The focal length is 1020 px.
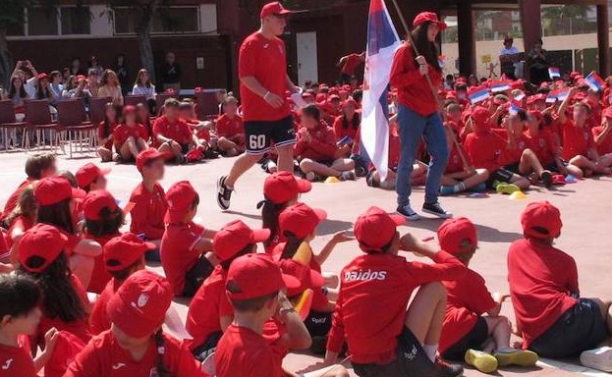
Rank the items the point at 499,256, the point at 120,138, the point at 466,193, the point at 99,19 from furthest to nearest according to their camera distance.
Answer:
the point at 99,19 > the point at 120,138 > the point at 466,193 > the point at 499,256

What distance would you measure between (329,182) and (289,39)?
22009 millimetres

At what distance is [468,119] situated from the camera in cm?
1327

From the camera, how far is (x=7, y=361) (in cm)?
414

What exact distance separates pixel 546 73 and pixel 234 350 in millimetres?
21263

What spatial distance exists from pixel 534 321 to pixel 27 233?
283 cm

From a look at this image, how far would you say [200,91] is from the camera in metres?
22.2

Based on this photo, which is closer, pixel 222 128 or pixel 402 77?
pixel 402 77

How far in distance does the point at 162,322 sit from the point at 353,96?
13.8m

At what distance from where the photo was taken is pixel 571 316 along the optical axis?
577 cm

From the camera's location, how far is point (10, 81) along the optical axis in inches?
1024

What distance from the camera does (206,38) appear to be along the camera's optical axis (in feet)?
105

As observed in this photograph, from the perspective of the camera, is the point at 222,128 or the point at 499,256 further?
the point at 222,128

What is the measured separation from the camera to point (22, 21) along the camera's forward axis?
25926 millimetres

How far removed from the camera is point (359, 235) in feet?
17.6

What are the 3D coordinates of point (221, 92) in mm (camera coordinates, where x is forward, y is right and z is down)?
(22751, -1902, -2155)

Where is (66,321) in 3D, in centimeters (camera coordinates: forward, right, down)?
(503, -119, 66)

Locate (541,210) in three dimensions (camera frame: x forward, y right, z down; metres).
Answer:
(5.91, 1.33, 0.12)

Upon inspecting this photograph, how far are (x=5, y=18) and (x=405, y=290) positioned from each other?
72.3 feet

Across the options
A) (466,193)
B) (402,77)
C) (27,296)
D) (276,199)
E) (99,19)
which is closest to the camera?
(27,296)

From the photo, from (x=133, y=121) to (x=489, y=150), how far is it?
644 cm

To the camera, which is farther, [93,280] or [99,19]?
[99,19]

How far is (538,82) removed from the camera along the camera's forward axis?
78.2ft
